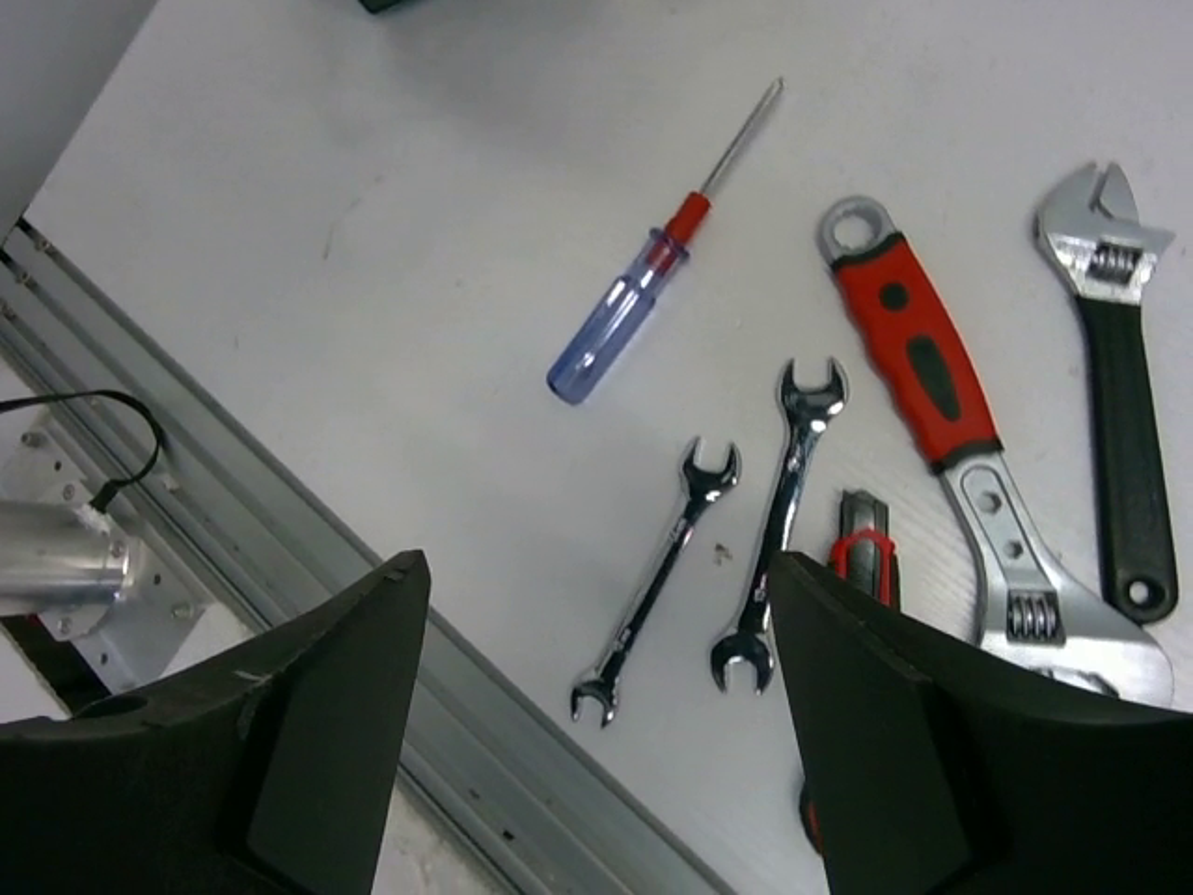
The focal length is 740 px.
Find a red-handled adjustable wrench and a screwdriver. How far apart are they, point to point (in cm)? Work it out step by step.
Red-handled adjustable wrench: pixel (1041, 619), depth ≈ 28.6 cm
Screwdriver: pixel (623, 308), depth ≈ 35.9 cm
Difference in the image plane ≈ 21.2 cm
Depth difference = 35.9 - 28.6 = 7.3 cm
Total distance = sqrt(difference in the image plane^2 + depth difference^2) = sqrt(21.2^2 + 7.3^2) = 22.4 cm
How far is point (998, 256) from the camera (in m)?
0.321
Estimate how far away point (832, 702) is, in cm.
10.9
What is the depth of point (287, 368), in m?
0.438
